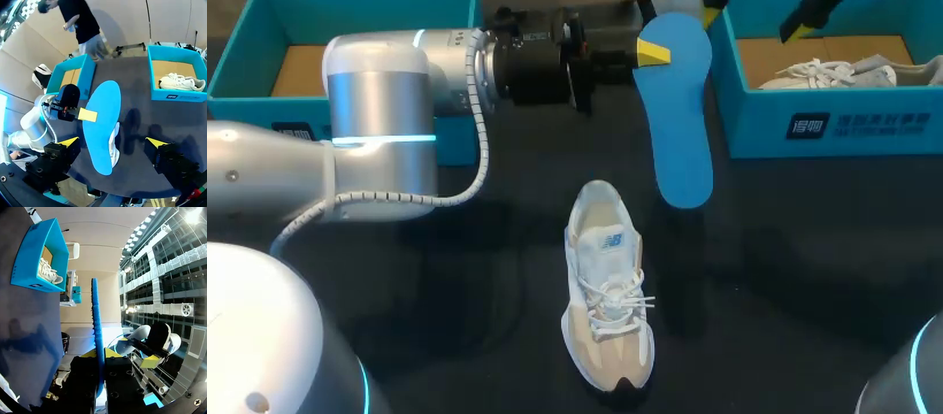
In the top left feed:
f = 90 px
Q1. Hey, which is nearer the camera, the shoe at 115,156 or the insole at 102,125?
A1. insole

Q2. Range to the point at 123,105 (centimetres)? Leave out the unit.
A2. 51.5

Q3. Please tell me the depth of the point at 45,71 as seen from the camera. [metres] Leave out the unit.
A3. 1.389

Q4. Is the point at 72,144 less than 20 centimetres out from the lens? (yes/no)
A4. Yes.

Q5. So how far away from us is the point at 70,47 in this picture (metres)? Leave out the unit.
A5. 1.999

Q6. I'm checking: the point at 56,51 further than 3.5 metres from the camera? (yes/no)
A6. No.

